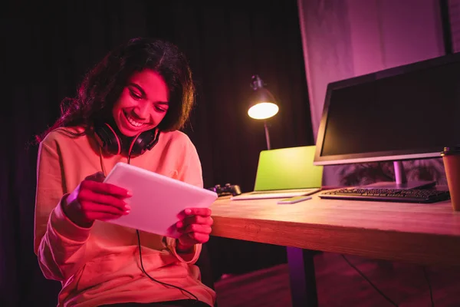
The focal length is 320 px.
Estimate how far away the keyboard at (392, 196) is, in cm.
88.7
